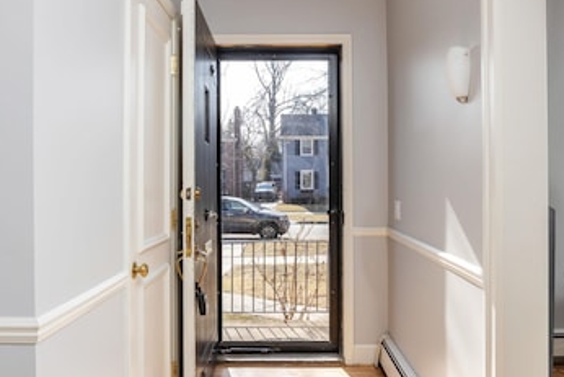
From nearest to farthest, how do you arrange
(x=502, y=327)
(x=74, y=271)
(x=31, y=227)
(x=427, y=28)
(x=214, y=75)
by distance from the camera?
1. (x=31, y=227)
2. (x=74, y=271)
3. (x=502, y=327)
4. (x=427, y=28)
5. (x=214, y=75)

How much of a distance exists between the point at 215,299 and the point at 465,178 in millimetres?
1975

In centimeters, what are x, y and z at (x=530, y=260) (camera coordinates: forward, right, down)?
(162, 78, 22)

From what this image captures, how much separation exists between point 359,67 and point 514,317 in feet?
7.04

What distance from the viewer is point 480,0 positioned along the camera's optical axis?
1.71 m

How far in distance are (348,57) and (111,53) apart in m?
2.06

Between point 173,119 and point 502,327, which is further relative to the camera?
point 173,119

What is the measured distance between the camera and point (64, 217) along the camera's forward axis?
127cm

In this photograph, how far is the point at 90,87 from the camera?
1.43 metres

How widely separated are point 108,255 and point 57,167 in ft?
1.49

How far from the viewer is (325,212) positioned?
3615mm

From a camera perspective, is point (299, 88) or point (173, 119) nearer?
point (173, 119)

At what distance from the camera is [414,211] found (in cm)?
271

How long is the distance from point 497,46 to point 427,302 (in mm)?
1341

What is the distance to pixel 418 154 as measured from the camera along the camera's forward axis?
2.64 metres

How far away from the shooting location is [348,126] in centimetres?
337

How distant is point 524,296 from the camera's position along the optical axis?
5.31 ft

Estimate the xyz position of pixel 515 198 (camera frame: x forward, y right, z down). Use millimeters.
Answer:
(1618, 738, 28)

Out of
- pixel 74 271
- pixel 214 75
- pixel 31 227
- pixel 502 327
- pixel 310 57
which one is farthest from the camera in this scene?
pixel 310 57

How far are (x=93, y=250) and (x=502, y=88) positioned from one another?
1362 mm

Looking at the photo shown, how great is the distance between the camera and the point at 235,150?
3503 millimetres

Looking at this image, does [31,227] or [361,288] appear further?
[361,288]

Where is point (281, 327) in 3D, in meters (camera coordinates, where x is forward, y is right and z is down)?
(3.81, -0.01, 1.04)
